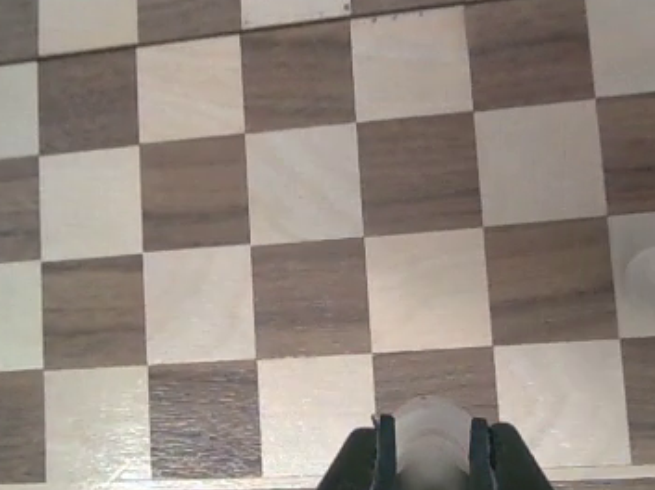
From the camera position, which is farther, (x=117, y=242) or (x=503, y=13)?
(x=117, y=242)

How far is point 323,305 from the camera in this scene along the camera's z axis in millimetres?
189

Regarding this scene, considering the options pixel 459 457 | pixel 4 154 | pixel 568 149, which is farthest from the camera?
pixel 4 154

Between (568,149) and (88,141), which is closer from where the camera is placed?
(568,149)

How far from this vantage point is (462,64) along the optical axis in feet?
0.599

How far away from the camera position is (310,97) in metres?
0.193

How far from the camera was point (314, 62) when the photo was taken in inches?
7.60

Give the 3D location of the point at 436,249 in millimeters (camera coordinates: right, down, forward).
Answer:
(28, 1, 182)

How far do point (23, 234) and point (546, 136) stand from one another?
146 mm

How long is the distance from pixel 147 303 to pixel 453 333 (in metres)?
0.082

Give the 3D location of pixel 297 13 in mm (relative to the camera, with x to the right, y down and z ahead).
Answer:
(-8, -62, 195)

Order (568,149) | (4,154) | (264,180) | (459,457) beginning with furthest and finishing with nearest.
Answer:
(4,154)
(264,180)
(568,149)
(459,457)

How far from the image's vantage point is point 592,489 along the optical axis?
0.170 metres

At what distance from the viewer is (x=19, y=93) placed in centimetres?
21.6

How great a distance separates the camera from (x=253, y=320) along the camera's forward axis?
19.4 cm

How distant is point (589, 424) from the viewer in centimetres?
17.0

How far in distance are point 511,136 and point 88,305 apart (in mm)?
122

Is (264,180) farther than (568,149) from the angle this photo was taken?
Yes

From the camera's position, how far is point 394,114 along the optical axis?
0.187 metres

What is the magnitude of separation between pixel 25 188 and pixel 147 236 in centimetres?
4.0

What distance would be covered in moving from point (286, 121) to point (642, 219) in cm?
9.4

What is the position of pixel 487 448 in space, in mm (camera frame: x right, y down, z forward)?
(18, 23, 81)

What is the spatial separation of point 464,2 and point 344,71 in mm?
36
